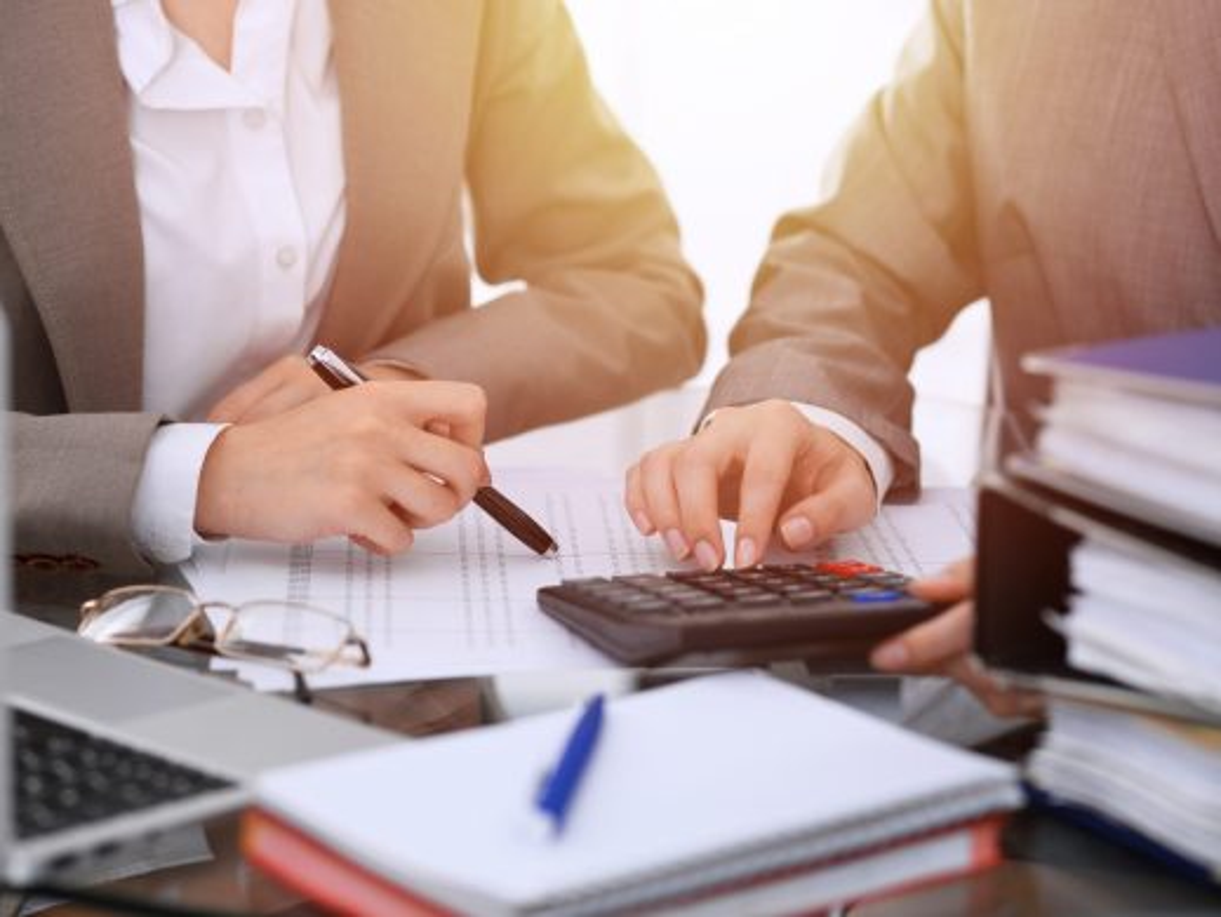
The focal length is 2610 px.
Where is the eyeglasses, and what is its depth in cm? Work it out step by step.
Position in the image: (227, 628)
Opposite edges: (81, 607), (368, 650)
Span in the image = √((368 - 81)² + (650 - 607)²) = 290 px
True span ≈ 11.8 cm
Distance from the camera = focal length × true span / span in the image = 2610 × 11.8 / 290 = 106.2 cm
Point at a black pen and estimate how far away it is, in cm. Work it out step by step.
Position in the image: (483, 494)
Opposite edges: (311, 351), (554, 553)
Span in the image = √((554 - 311)² + (553 - 351)²) = 316 px
True span ≈ 14.9 cm
Distance from the camera = focal length × true span / span in the image = 2610 × 14.9 / 316 = 123.1 cm
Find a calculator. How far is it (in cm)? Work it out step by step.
Position in the image: (737, 612)
Opposite edges: (554, 617), (939, 607)
Span in the image = √((939 - 554)² + (617 - 607)²) = 385 px
True span ≈ 15.0 cm
Distance from the camera = focal length × true span / span in the image = 2610 × 15.0 / 385 = 101.7 cm
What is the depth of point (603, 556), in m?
1.213
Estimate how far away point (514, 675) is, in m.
1.015
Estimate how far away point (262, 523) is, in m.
1.192
